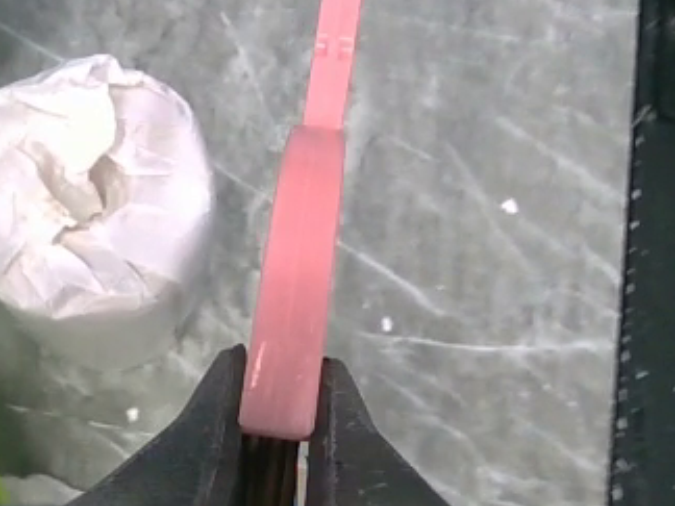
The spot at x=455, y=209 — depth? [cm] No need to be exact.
48 centimetres
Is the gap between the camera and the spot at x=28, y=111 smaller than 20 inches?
yes
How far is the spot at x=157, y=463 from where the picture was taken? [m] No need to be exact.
0.09 metres
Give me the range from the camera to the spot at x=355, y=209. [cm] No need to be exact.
47 centimetres
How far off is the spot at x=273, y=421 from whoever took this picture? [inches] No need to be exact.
4 inches
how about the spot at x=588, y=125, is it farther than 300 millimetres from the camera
yes
